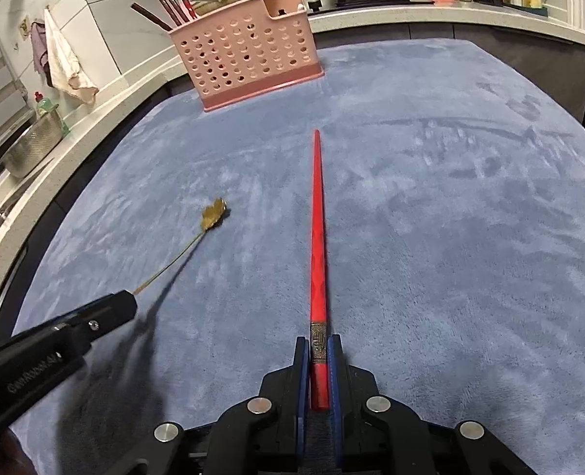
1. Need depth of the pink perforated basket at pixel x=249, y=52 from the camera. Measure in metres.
0.356m
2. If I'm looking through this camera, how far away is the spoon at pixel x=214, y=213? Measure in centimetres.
22.7cm
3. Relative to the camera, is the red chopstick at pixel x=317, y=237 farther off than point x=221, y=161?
no
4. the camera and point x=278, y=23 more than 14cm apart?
yes
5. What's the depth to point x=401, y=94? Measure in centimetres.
29.1cm
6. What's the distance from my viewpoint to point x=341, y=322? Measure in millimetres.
144mm
